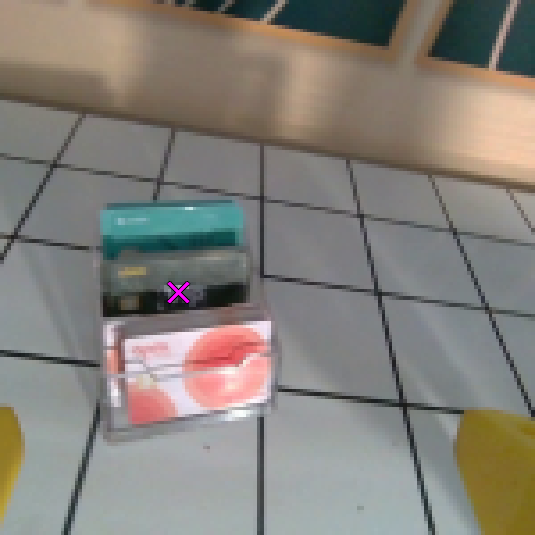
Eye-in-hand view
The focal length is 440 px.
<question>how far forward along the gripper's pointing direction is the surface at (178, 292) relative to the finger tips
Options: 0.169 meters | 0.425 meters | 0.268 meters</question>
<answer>0.169 meters</answer>
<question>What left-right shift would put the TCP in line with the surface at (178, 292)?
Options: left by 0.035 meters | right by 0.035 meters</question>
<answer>left by 0.035 meters</answer>
